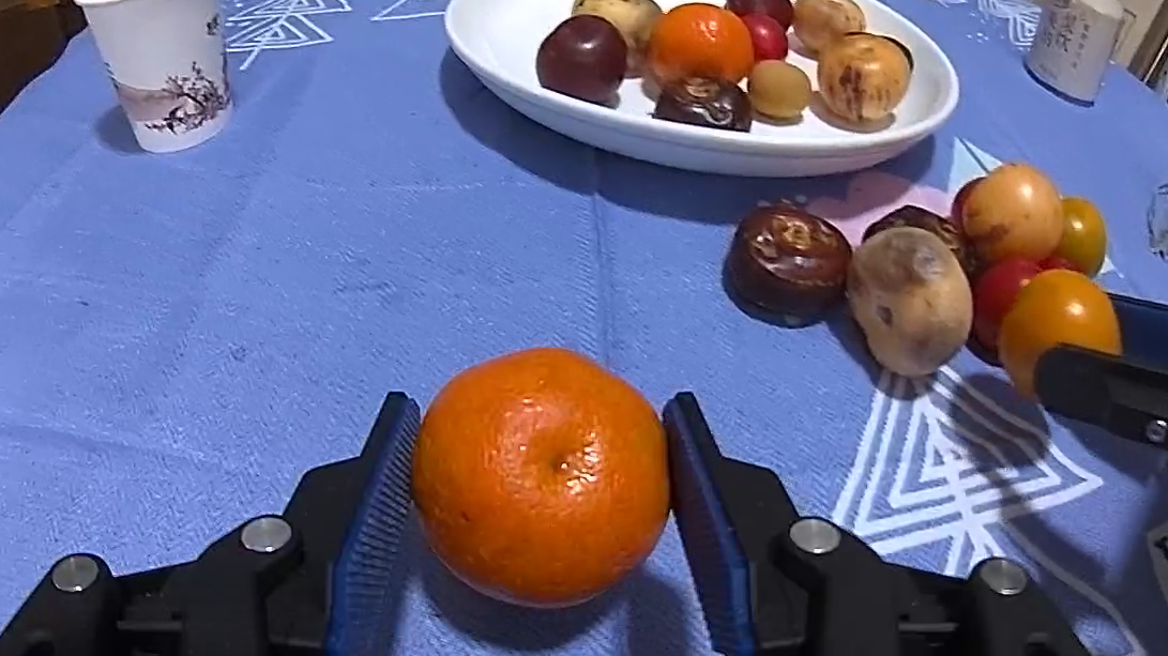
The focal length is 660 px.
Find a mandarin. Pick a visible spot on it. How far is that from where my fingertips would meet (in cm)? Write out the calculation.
Where the fingertips would meet: at (537, 421), depth: about 13.1 cm
Mandarin: at (539, 468), depth: about 9.8 cm
Forward = object depth - fingertip depth = 9.8 - 13.1 = -3.3 cm
Right of the fingertips: about 0.0 cm
Down from the fingertips: about -0.1 cm
Total distance = sqrt(forward^2 + right^2 + down^2) = sqrt((-3.3)^2 + 0.0^2 + (-0.1)^2) = 3.3 cm
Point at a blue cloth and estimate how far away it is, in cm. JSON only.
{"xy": [105, 347], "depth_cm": 18.2}
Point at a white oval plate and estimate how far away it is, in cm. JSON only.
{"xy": [503, 14], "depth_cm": 34.1}
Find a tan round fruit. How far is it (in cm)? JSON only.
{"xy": [860, 72], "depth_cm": 25.5}
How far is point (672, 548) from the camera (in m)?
0.14
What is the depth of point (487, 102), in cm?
30.2
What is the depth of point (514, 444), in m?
0.10
